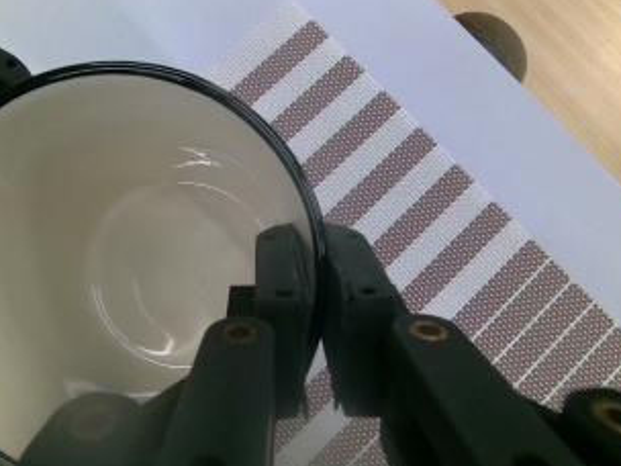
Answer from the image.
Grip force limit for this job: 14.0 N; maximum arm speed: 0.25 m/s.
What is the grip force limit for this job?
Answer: The grip force limit is 14.0 N.
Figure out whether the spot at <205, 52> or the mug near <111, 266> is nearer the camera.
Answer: the mug near <111, 266>
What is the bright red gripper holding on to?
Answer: The gripper is black, not bright red, and it is holding the rim of a round container.
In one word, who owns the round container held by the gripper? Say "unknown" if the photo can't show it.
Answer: Unknown
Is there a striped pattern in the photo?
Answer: Yes, there is a woven-looking surface with brown and white stripes.
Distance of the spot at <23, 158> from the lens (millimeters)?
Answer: 84mm
